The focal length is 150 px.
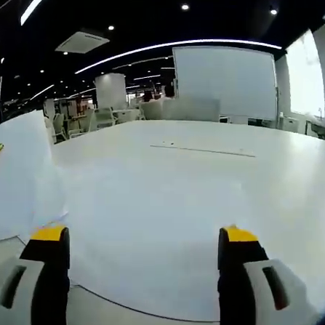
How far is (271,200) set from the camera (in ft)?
0.592

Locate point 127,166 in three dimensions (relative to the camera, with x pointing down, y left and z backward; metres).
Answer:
(0.008, 0.073, -0.317)

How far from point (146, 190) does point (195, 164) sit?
0.421 ft

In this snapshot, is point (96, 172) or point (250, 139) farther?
point (250, 139)

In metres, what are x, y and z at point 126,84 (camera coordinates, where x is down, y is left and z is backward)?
(-3.000, 1.325, -5.230)

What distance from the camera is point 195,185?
0.235 meters

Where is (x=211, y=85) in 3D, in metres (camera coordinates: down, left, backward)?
(-0.609, -0.412, -1.075)

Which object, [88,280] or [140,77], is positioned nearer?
[88,280]

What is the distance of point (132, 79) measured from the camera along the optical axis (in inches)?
200.02

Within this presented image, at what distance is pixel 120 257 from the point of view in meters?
0.118

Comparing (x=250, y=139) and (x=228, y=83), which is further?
(x=228, y=83)

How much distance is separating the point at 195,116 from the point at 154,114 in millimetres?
1346

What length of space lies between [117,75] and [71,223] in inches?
239.02

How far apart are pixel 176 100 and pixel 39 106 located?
589.0cm

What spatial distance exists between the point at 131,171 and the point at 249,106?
46.92 inches

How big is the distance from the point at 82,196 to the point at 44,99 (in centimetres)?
629.6

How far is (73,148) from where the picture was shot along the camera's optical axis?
18.82 inches

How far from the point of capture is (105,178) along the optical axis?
0.270 metres

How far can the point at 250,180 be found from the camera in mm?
240

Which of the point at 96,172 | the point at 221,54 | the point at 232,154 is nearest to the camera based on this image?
the point at 96,172

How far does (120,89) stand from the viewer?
17.104 feet

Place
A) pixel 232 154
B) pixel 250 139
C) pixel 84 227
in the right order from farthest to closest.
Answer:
pixel 250 139 → pixel 232 154 → pixel 84 227

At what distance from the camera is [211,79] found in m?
1.057
